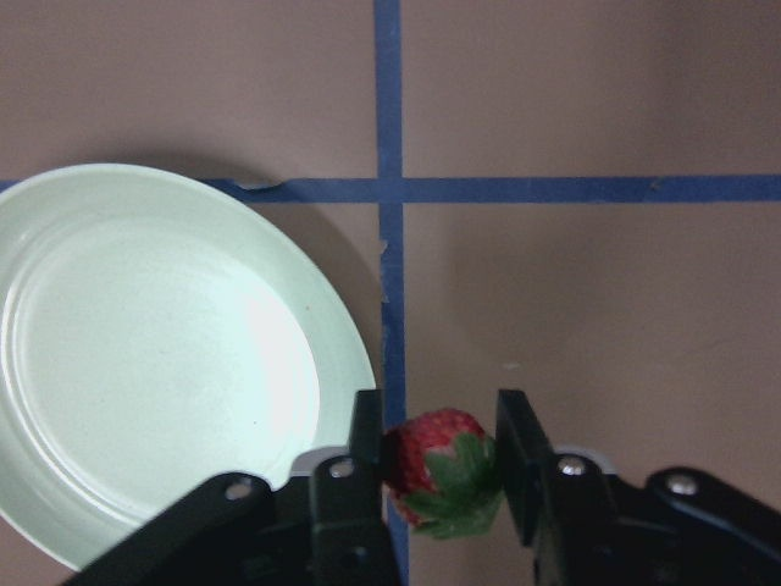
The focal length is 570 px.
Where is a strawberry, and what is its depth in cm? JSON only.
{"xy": [437, 460], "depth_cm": 13.6}
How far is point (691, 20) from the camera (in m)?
0.184
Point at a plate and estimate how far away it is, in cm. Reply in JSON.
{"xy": [179, 348], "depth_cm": 23.6}
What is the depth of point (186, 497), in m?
0.107
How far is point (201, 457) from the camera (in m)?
0.250
